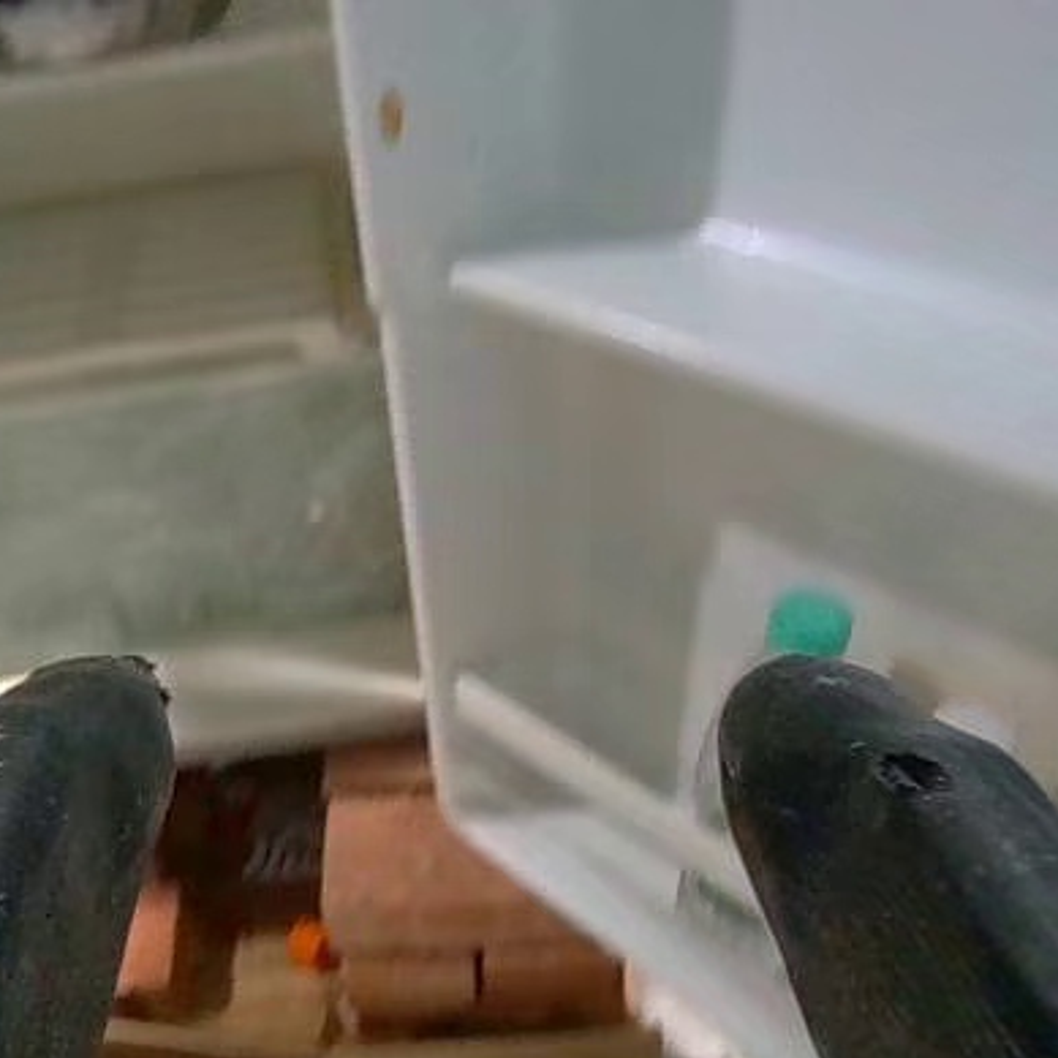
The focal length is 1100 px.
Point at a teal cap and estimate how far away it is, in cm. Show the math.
Position in the image: (811, 624)
Edges: (769, 620), (853, 625)
Apparent size = sqrt((853 - 769)**2 + (625 - 620)**2) = 84 px
Actual size ~ 3.0 cm
Distance from the camera = focal length * actual size / apparent size = 1100 * 3.0 / 84 = 39.3 cm
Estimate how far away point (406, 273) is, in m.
0.412
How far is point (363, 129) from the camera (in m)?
0.376
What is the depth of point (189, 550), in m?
0.789
